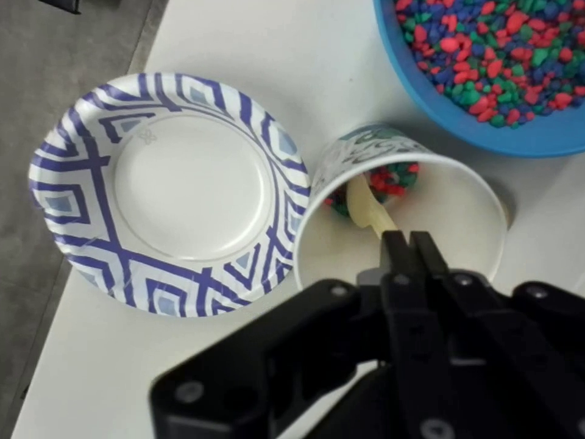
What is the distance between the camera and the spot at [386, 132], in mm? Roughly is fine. 246 mm
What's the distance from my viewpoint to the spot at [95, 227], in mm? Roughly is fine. 280 mm
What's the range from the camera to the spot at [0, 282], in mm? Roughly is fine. 1381 mm
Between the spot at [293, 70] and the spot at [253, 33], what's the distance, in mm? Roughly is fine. 30 mm
